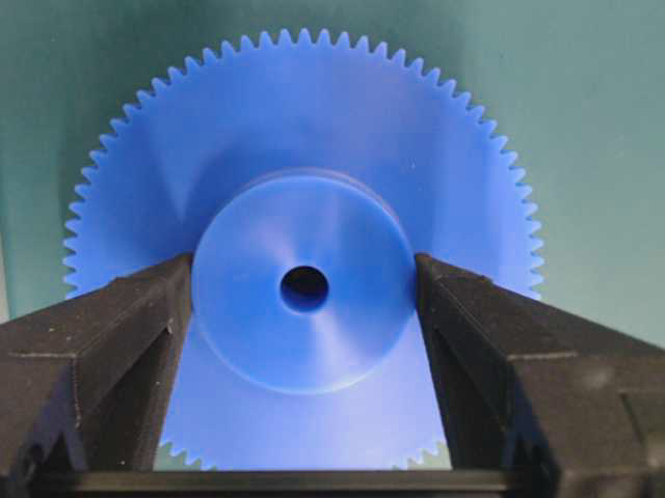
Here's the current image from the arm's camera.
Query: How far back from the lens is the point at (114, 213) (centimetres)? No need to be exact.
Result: About 16 centimetres
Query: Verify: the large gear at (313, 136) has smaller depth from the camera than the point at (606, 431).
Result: No
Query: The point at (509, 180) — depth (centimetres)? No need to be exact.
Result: About 16 centimetres
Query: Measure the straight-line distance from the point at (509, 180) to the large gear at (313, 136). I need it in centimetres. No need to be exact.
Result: About 5 centimetres
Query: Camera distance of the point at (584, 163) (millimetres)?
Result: About 176 millimetres
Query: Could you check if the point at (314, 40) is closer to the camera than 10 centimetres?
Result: No
